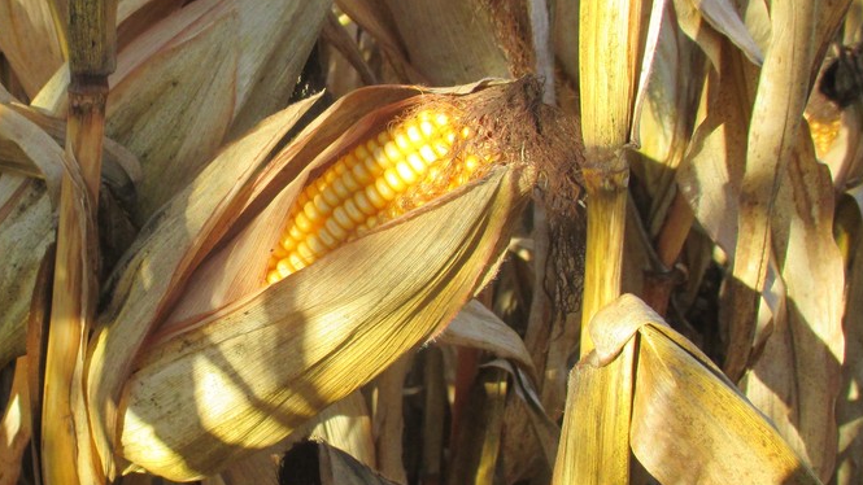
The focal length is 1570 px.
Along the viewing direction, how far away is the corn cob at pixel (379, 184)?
Approximately 0.638 m.

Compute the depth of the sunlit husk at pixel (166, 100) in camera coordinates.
Around 0.695 m.

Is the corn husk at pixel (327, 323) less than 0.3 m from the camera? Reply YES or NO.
NO

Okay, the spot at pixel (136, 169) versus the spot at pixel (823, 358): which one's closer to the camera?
Closer: the spot at pixel (136, 169)

